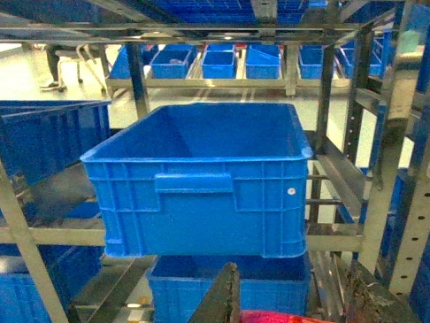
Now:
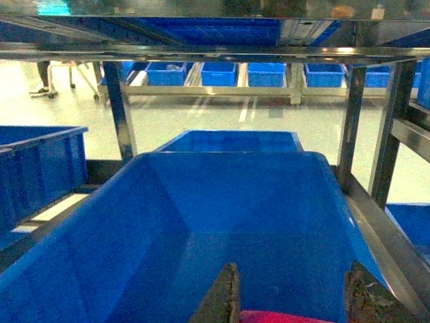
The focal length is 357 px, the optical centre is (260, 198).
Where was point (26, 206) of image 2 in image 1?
[70, 157]
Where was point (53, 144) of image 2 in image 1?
[87, 111]
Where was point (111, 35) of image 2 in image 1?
[148, 13]
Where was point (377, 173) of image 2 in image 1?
[346, 137]
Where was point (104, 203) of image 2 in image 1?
[141, 126]
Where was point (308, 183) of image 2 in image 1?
[282, 125]
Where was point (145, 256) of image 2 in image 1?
hidden
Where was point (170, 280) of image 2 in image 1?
hidden
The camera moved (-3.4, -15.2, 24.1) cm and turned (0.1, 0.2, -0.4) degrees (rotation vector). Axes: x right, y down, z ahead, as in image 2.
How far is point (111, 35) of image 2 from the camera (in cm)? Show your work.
In image 1: (148, 13)
Lens distortion: small
Without the rotation = (148, 13) rotated by (-0.1, -0.2, 0.4) degrees = (148, 13)
Disparity in x = 148 - 111 = 37 px
Pixels from centre = 148 - 260 = -112 px
Depth = (focal length * move right - pixels from centre * move ahead) / disparity = (357 * (-3.4) - (-112) * 24.1) / 37 = (-1213.8 - (-2699.2)) / 37 = 1485.4 / 37 = 40.1 cm
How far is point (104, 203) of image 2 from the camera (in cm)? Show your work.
In image 1: (141, 126)
Lens distortion: small
Without the rotation = (141, 126) rotated by (-0.1, -0.2, 0.4) degrees = (140, 126)
Disparity in y = 126 - 203 = -77 px
Pixels from centre = 126 - 198 = -72 px
Depth = (focal length * move down - pixels from centre * move ahead) / disparity = (357 * (-15.2) - (-72) * 24.1) / (-77) = (-5426.4 - (-1735.2)) / (-77) = -3691.2 / (-77) = 47.9 cm
